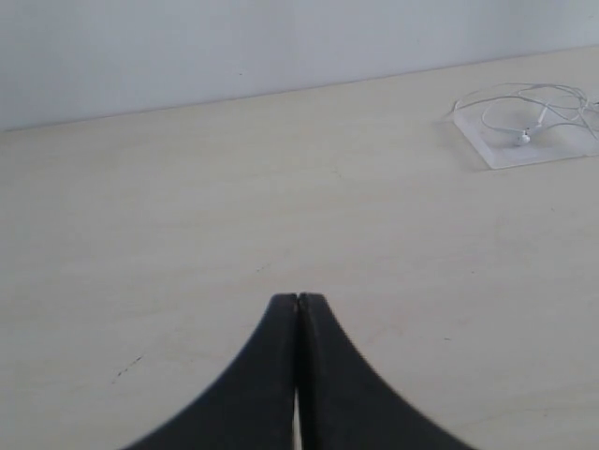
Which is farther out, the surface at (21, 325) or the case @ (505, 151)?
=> the case @ (505, 151)
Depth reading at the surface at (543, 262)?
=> ~13.8 in
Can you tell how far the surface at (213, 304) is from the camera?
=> ~14.0 in
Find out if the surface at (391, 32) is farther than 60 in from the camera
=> no
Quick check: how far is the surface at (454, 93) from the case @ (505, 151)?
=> ~6.0 in
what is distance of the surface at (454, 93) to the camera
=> ~23.6 in
